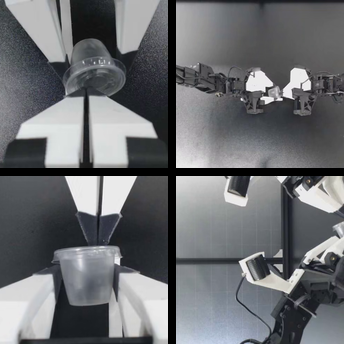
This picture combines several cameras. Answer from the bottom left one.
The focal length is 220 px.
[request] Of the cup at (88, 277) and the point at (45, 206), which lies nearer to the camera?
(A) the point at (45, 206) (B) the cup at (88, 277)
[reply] B
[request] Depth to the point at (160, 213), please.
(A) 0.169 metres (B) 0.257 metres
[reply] A
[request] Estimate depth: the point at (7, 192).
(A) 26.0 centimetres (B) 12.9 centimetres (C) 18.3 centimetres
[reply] C
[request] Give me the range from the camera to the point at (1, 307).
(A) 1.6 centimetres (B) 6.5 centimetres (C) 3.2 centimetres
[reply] B
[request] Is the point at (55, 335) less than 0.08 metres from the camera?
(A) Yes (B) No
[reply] B
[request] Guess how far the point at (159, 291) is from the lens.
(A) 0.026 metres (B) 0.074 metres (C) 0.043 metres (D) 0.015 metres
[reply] B
